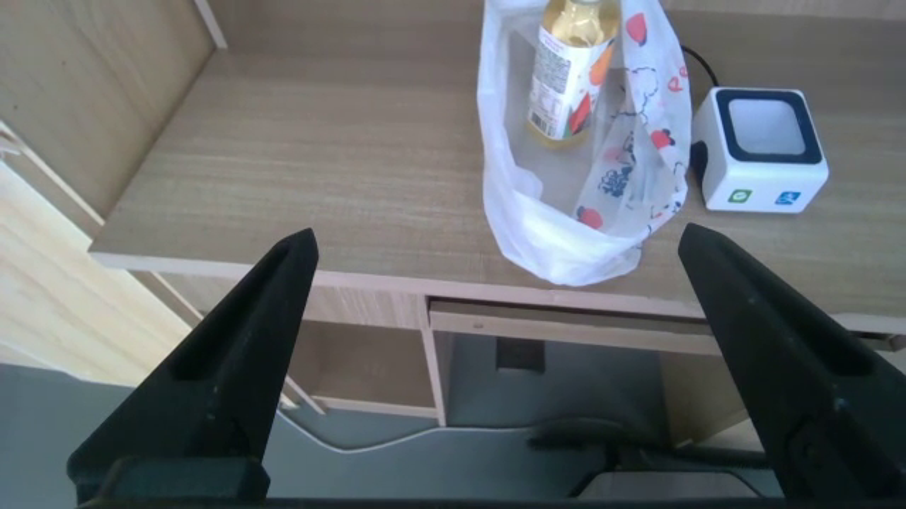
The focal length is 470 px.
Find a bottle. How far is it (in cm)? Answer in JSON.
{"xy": [581, 23], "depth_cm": 39.9}
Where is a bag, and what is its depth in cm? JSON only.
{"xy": [581, 200], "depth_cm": 46.0}
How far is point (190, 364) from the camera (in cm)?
8.5
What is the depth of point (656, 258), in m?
0.437
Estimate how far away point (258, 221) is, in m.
0.455
